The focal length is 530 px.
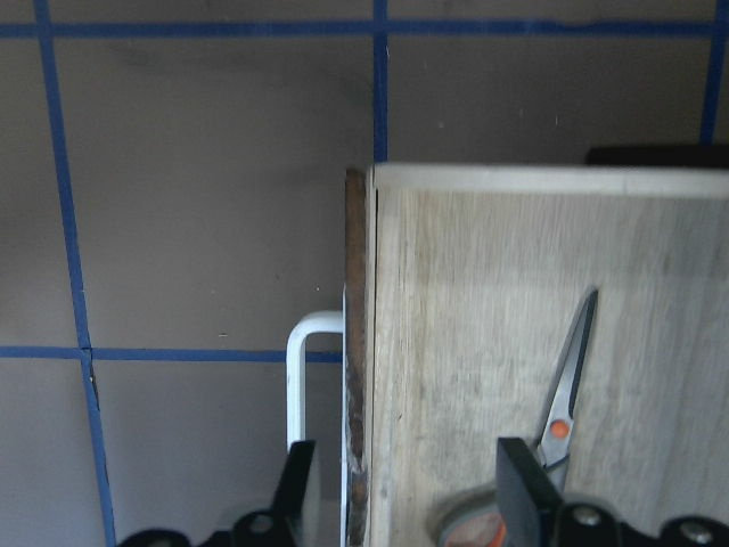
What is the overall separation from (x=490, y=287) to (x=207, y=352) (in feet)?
0.804

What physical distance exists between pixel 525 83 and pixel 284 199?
194mm

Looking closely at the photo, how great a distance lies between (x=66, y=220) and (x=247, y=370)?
18.1 centimetres

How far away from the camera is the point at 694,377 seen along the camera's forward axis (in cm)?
28.8

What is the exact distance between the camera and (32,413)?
1.444 feet

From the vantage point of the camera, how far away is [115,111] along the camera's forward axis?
38.5cm

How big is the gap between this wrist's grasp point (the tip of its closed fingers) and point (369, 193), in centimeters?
11.2

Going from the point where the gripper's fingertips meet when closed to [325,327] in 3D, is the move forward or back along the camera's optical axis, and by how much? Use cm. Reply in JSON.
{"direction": "forward", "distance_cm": 10.6}

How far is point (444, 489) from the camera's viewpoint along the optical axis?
0.321 metres

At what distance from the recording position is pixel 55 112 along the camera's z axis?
0.386m

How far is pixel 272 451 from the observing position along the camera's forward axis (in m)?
0.445

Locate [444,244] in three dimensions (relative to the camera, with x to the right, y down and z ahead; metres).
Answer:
(0.042, -0.017, 0.286)

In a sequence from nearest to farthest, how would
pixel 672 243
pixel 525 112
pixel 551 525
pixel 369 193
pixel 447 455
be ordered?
pixel 551 525 < pixel 369 193 < pixel 672 243 < pixel 447 455 < pixel 525 112

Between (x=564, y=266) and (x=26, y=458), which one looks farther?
(x=26, y=458)

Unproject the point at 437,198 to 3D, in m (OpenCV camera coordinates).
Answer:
(0.038, -0.041, 0.281)

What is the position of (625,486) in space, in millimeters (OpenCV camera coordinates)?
(151, 123, 307)

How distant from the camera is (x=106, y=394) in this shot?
0.436 meters

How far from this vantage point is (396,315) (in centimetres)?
29.7

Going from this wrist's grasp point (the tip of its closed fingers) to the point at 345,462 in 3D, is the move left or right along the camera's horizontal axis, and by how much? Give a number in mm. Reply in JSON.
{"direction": "left", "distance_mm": 23}

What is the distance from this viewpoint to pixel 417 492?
0.324 meters

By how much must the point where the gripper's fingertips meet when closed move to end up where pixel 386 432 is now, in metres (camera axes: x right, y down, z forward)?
(0.000, 0.035, 0.153)

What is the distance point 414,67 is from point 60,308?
0.330 metres

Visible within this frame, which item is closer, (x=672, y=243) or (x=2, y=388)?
(x=672, y=243)

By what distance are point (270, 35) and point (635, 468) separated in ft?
1.196

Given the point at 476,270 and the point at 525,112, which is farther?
the point at 525,112

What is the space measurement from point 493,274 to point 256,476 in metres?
0.288

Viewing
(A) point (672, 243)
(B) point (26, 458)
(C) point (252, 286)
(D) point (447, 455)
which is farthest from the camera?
(B) point (26, 458)
